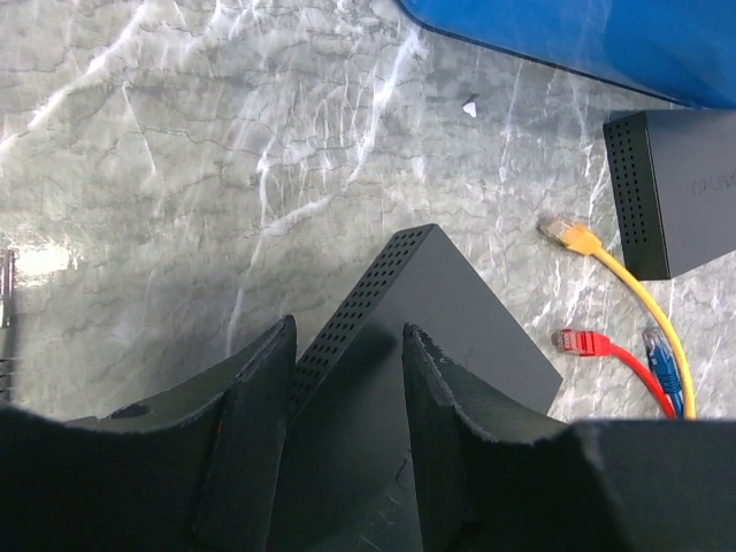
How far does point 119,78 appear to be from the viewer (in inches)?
5.33

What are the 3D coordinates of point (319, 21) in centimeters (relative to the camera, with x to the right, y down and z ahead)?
(-1.8, -10.0, 17.3)

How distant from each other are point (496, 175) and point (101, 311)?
17.9cm

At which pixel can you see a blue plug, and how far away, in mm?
[658,351], 292 mm

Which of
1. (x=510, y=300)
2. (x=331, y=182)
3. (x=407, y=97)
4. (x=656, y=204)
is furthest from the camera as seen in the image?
(x=656, y=204)

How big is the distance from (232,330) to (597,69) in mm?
240

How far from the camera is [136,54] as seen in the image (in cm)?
13.8

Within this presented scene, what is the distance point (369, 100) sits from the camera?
18.4 cm

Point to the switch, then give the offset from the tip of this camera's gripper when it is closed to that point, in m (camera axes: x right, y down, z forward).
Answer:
[449,334], offset (0.037, 0.003, 0.022)

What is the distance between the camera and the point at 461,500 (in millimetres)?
61

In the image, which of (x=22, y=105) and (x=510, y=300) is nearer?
(x=22, y=105)

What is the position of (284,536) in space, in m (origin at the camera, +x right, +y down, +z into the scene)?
(-0.024, 0.076, 0.132)

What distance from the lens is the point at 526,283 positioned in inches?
9.06

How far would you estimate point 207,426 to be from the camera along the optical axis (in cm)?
7.0

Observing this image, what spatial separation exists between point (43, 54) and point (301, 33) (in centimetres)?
8.5

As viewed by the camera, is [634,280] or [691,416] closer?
[634,280]

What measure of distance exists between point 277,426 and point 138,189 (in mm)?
83

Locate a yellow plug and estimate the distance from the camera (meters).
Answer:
(566,234), 0.246 meters

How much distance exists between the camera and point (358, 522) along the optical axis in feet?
0.48

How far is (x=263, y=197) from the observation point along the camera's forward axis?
0.519 ft
